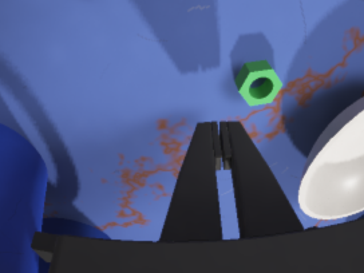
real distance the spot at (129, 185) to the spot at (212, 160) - 7 centimeters.
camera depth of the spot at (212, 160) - 10 centimeters.
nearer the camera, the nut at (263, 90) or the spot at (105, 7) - The spot at (105, 7).
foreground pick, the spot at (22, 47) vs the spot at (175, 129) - The spot at (22, 47).
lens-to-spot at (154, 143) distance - 14 centimeters.
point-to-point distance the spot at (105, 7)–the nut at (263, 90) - 7 centimeters.
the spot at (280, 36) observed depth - 10 centimeters.
